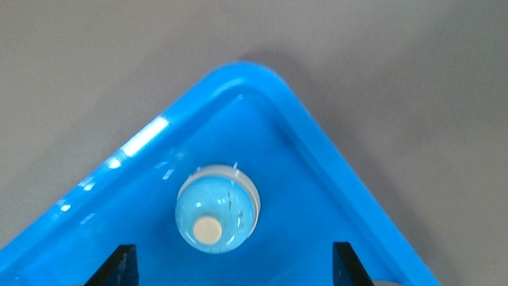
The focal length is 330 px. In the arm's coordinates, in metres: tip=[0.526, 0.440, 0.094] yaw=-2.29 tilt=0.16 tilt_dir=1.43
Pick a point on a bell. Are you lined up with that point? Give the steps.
Bell: pixel (217, 213)
Where the gripper would land: (257, 179)
Gap right in the picture: about -0.023 m
Gap up in the picture: about -0.011 m
Picture right, in the arm's axes = (cos(yaw), sin(yaw)) = (cos(-2.29), sin(-2.29)) = (-0.659, -0.752)
Picture up, in the arm's axes = (-sin(yaw), cos(yaw)) = (0.752, -0.659)
Move = gap right * picture right + gap up * picture up = -0.023 * (-0.659, -0.752) + (-0.011) * (0.752, -0.659) = (0.007, 0.025) m
New position = tip + move = (0.526, 0.440) + (0.007, 0.025) = (0.533, 0.465) m
Distance to move = sqrt(0.007^2 + 0.025^2) = 0.026 m
Lined up (within 0.02 m)? 0.026 >= 0.02, so no
